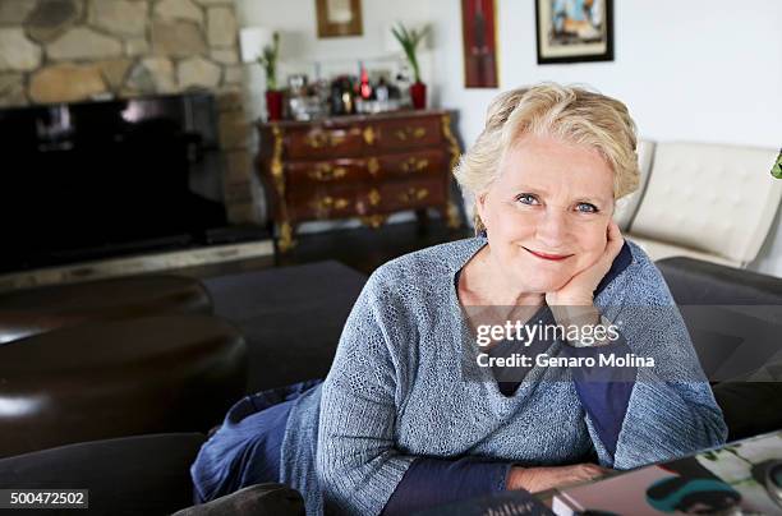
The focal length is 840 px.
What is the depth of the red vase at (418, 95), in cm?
594.1
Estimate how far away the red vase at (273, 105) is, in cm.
563.3
